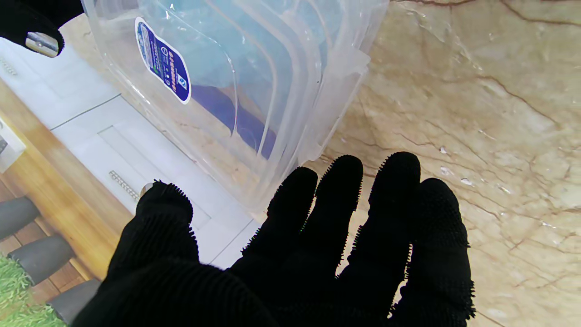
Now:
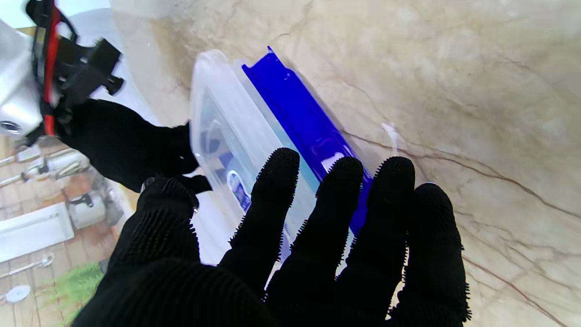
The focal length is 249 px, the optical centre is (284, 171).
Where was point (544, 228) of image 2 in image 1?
out of view
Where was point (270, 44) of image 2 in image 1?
out of view
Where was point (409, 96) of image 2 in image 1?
out of view
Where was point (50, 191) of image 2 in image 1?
out of view
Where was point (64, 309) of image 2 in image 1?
out of view
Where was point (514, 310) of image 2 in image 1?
out of view
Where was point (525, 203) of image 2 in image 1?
out of view
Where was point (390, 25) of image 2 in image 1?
out of view
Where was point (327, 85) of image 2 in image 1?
out of view
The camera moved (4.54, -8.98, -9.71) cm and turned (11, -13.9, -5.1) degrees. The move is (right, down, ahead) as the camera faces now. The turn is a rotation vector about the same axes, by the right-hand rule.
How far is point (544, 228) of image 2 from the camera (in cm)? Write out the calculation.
In image 1: out of view, so can't triangulate
Depth by eye ≈ 11.9 cm
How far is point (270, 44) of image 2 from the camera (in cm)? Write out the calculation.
In image 1: out of view, so can't triangulate
Depth by eye ≈ 22.6 cm
